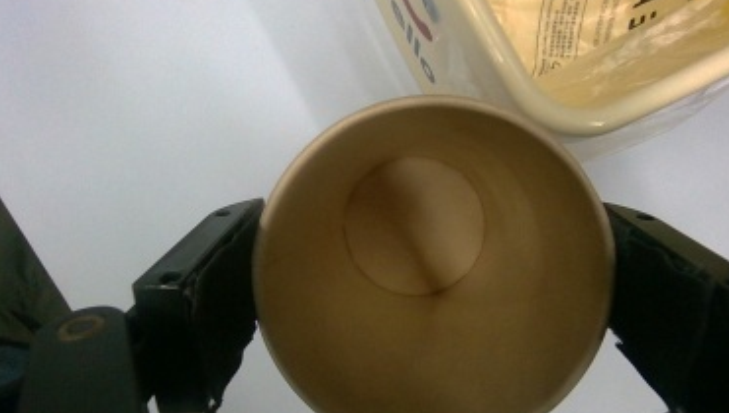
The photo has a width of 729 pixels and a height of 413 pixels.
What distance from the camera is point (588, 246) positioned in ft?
0.28

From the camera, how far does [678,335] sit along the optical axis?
2.67 inches

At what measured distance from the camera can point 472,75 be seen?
147mm

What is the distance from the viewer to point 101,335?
0.205ft

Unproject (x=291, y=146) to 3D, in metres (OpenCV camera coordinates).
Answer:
(-0.046, -0.038, 0.274)

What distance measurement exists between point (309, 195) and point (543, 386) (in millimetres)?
63

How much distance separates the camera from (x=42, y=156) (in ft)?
0.89

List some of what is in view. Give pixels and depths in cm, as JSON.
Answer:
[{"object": "brown paper cup", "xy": [427, 266], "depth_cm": 16.0}]

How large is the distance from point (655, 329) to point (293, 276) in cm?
7.2

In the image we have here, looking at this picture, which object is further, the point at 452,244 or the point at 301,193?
the point at 452,244

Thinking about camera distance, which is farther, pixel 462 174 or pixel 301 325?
pixel 462 174

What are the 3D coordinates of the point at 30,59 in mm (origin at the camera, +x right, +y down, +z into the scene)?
(-202, -89, 266)

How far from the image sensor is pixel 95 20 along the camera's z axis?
265 millimetres

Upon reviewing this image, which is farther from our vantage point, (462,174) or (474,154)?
(462,174)

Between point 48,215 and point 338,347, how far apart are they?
0.852 feet

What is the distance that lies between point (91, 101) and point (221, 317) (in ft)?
0.84

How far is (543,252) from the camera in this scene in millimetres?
104

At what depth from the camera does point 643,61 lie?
0.16 metres
